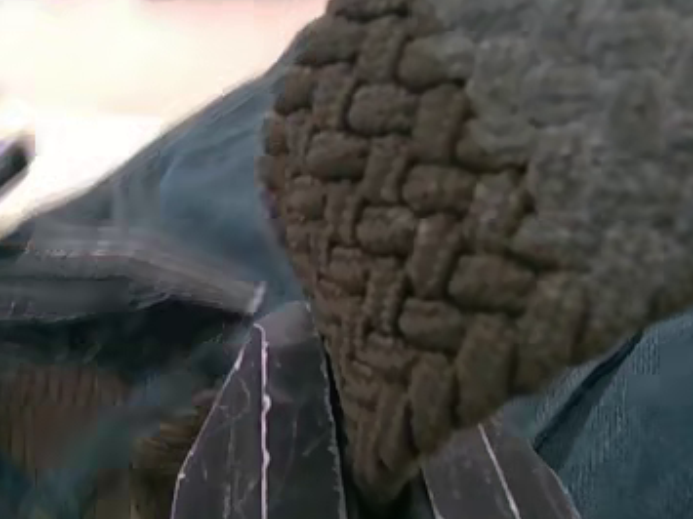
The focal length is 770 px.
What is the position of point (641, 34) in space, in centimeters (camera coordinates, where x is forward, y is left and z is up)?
(5.5, -2.1, 1.6)

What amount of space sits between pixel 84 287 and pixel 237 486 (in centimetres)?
9.7

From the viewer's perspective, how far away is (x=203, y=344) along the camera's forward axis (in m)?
0.153

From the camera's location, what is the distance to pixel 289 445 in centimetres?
6.5

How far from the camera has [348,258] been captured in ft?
0.209

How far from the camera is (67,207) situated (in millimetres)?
315

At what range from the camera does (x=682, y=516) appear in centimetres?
16.1

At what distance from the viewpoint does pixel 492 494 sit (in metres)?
0.066

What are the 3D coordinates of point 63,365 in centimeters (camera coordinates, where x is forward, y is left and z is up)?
(15.2, 5.8, -2.2)

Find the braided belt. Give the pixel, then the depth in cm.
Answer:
(537, 131), 5.6 cm

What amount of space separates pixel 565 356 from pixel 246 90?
35.0 centimetres

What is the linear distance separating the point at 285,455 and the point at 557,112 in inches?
1.38

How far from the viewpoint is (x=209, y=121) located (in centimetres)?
36.4

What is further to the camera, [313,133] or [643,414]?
[643,414]

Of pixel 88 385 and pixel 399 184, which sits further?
pixel 88 385

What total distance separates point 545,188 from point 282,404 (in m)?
0.030

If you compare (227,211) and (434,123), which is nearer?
(434,123)

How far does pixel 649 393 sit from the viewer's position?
183 millimetres
